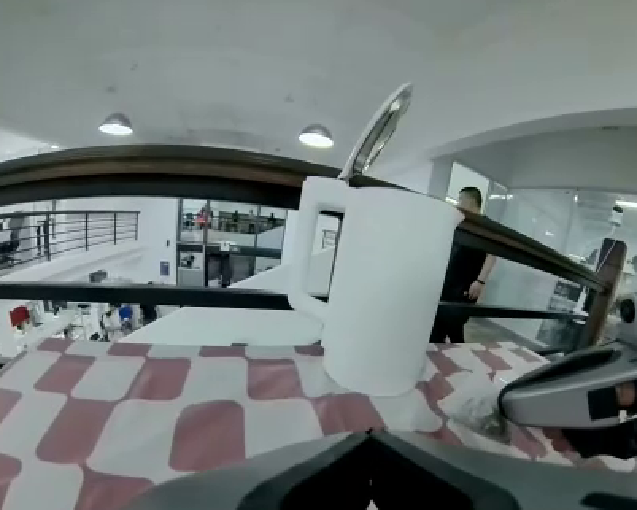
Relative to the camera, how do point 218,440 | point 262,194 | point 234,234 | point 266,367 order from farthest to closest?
point 234,234, point 262,194, point 266,367, point 218,440

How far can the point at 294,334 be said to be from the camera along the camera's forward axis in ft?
6.726

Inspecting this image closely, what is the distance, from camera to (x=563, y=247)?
2.477 meters

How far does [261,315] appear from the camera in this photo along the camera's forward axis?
200.2 centimetres

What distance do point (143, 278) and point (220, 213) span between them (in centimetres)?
290.3

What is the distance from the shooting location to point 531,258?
0.548 metres

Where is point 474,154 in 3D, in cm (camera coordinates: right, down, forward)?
(213.1, -154.2, 297.8)

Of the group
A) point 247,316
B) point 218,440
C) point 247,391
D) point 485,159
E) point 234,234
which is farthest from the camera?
point 234,234

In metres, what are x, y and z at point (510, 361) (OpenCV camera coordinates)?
(0.382, 0.200, 0.351)

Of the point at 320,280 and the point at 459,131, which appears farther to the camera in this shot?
the point at 459,131

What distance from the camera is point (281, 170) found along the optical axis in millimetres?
388

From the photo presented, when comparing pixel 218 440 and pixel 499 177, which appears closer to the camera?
pixel 218 440

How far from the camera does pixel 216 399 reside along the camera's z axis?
0.215 metres

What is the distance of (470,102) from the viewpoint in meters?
2.067

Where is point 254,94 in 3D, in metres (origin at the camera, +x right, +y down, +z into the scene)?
(-1.209, -2.930, 4.185)

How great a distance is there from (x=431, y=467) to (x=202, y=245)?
7.379 meters

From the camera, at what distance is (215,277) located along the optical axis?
687.4 cm

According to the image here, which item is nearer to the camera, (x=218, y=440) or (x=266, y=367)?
(x=218, y=440)

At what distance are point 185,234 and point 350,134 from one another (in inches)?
193.39

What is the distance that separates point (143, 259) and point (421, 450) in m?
7.992

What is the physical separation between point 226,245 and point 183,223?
4.317ft

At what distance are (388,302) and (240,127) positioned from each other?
20.811 feet

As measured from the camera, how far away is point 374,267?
0.244 metres
